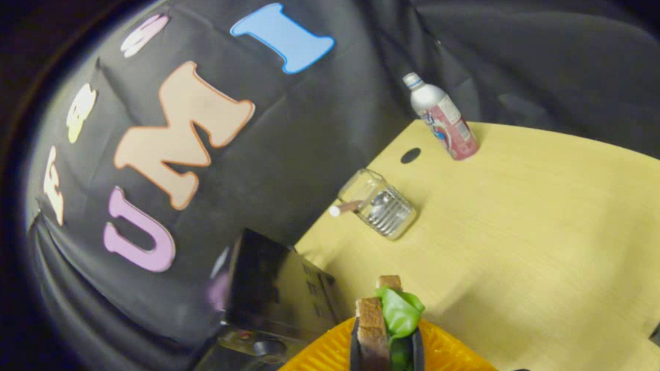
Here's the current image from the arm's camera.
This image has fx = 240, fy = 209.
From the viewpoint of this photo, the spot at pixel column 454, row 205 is 32.8 cm away.
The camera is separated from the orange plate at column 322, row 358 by 8.0 cm.
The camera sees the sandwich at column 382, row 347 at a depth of 9.0 cm.
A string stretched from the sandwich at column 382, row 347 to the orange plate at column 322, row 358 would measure 3.1 cm.
